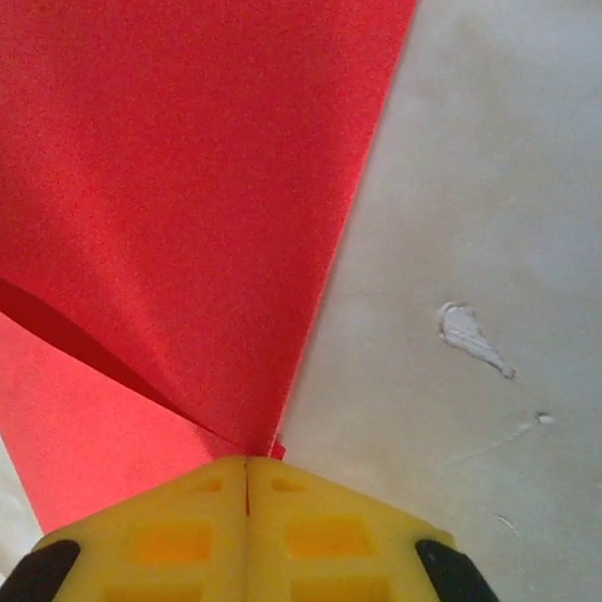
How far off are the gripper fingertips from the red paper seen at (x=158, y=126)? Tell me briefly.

I'd put it at 0.065 m.

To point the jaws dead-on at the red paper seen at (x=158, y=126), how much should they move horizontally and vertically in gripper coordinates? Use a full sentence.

It's 0.015 m left and 0.057 m up in the gripper's frame.

